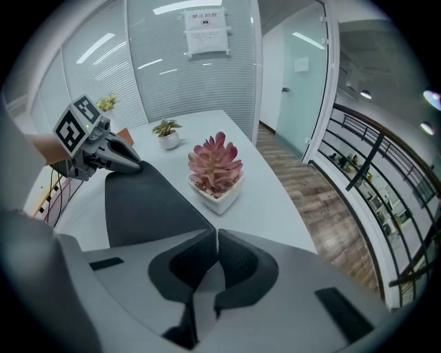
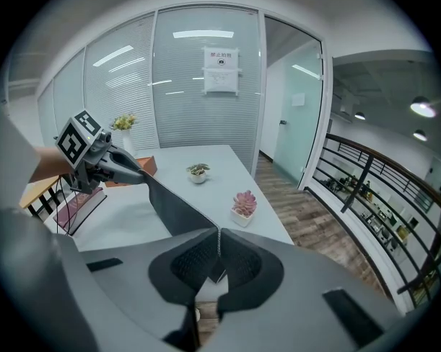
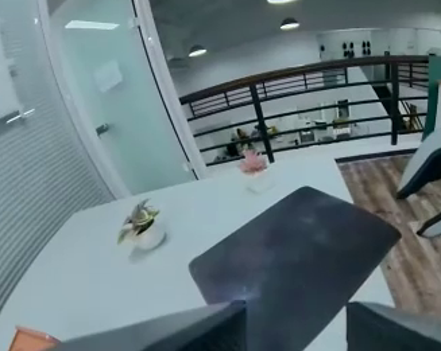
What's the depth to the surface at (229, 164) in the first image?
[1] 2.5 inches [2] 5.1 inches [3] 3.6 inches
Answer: 3
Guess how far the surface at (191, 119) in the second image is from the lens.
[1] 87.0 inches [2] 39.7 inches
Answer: 2
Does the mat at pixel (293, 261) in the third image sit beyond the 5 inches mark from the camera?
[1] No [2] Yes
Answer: 2
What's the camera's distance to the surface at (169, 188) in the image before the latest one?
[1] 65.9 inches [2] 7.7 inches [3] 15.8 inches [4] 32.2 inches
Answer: 3
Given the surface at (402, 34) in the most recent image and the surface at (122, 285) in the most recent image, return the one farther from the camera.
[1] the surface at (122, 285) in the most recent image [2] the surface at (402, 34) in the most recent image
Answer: 2
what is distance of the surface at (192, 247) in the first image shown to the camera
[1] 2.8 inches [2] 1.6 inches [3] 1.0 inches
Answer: 1
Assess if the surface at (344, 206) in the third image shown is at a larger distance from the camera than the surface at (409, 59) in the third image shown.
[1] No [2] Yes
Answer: 1
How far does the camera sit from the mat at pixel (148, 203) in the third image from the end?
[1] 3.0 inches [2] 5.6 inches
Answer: 2
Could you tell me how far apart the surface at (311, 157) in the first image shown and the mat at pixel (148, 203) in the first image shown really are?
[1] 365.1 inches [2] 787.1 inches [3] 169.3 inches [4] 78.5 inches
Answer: 4
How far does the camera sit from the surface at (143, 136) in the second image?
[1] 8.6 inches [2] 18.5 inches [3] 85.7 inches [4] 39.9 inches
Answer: 4
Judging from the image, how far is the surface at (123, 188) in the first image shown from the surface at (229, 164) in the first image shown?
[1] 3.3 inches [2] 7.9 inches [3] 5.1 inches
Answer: 2
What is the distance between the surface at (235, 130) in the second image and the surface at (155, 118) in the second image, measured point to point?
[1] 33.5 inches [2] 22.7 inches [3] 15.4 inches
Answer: 1
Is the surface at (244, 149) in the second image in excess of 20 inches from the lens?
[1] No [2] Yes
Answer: 2
